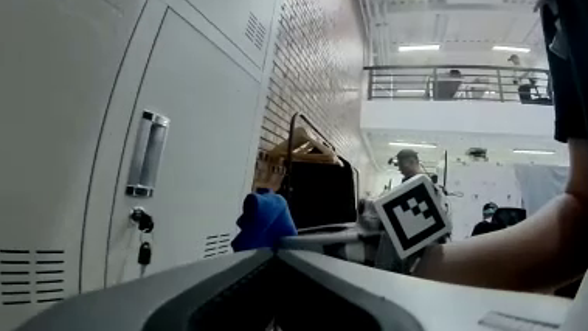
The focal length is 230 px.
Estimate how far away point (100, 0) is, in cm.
20.1
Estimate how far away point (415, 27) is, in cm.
494.2
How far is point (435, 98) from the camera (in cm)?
482.1
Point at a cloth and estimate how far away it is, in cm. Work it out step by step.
Position in the image: (262, 219)
Opposite edges: (236, 221), (290, 215)
Size in the image = √((290 − 236)² + (221 − 215)²) = 54 px
Real size ≈ 6.6 cm
Depth = focal length × real size ÷ size in the image = 230 × 6.6 ÷ 54 = 28.1 cm
